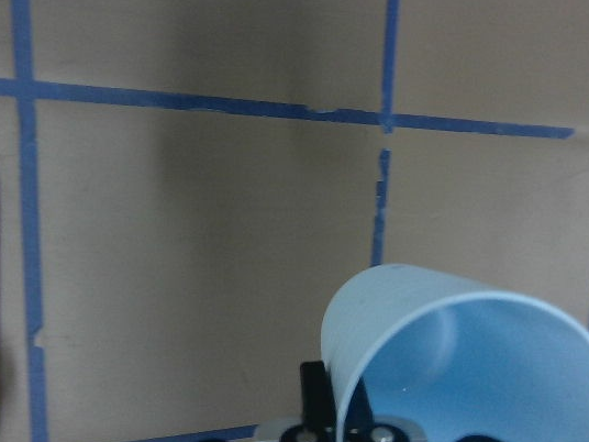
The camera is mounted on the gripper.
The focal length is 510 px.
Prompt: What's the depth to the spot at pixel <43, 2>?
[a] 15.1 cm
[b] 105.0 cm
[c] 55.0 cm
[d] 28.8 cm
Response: d

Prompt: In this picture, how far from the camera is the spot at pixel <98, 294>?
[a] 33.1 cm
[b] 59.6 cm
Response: a

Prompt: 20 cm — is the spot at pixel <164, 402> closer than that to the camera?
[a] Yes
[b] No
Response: b

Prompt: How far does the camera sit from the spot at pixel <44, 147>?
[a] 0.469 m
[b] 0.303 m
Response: b

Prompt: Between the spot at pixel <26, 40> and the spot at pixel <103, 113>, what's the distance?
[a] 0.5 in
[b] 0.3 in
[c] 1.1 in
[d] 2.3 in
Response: d

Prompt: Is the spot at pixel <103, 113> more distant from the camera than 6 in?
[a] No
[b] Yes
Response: b

